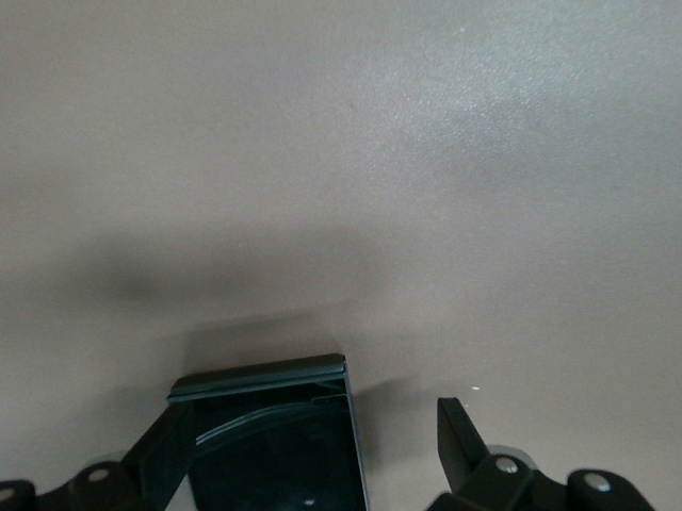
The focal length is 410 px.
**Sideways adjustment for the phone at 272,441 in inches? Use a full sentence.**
In the left-right direction, the phone at 272,441 is displaced from the claw by 0.7 inches to the left.

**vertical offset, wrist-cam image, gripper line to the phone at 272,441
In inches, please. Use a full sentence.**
The vertical component of the phone at 272,441's offset from the gripper axis, in the wrist image, is 0.7 inches down.

